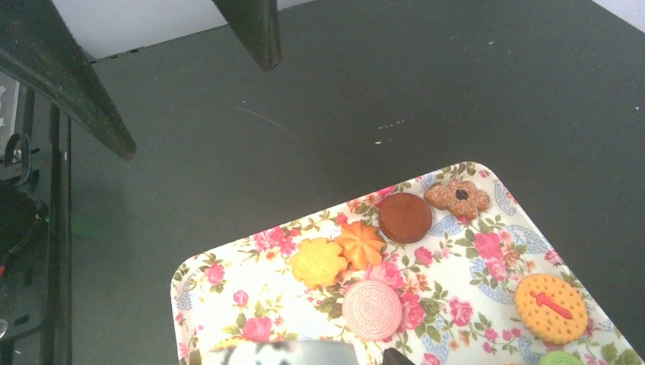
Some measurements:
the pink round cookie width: 43 mm
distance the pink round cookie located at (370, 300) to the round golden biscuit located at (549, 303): 130 mm
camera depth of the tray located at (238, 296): 265 mm
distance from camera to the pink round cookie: 251 mm
